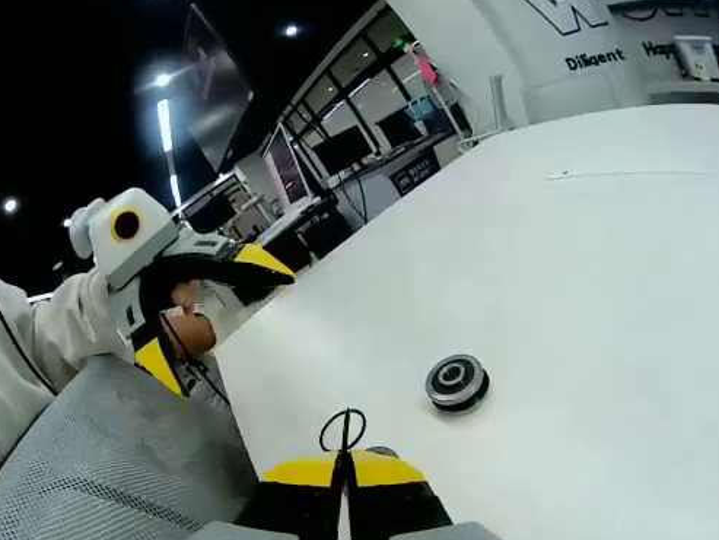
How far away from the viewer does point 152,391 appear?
0.886 feet

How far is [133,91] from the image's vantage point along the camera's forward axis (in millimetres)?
1989

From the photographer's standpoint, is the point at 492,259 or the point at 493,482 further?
the point at 492,259

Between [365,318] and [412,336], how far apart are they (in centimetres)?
9.0

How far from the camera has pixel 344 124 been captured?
4482 mm

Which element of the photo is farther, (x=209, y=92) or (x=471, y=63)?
(x=471, y=63)

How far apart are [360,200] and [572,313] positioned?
235.6 cm

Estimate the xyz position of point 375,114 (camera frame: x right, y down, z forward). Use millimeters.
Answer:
(257, -2194, 3964)

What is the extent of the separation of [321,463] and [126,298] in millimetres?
217

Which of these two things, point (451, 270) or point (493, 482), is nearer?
point (493, 482)

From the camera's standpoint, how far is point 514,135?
2.913 ft

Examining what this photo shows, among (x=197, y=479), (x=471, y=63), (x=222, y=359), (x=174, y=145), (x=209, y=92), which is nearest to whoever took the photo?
(x=197, y=479)

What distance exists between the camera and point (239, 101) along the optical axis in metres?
0.636

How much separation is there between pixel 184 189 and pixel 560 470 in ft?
20.157

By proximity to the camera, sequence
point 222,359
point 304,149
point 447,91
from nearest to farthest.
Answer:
1. point 222,359
2. point 447,91
3. point 304,149

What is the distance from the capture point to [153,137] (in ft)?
9.845

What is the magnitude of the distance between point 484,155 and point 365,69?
3.630 metres

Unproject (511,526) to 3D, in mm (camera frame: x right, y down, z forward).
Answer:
(80, 121, 99)

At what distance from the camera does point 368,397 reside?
0.245 m

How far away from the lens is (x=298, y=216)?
80.7cm

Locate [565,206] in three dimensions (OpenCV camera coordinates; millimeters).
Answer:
(267, -90, 333)

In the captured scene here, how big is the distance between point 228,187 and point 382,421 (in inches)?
230.79

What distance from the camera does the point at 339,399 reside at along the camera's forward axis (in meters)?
0.262
